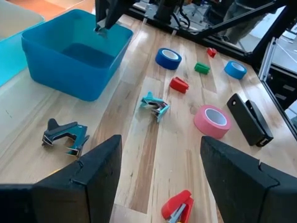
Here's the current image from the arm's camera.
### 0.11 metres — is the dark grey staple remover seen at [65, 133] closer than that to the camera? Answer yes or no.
no

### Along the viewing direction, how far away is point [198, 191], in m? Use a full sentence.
Along the camera's viewing axis, point [198, 191] is 0.261 metres out.

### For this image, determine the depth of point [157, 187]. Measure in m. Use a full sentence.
The distance between the lens and point [157, 187] is 0.244 metres.

